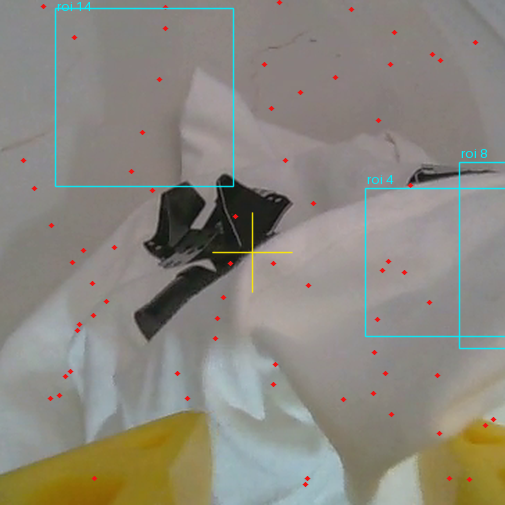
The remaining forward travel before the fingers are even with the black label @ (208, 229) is 7.4 in.
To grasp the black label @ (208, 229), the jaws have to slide left.
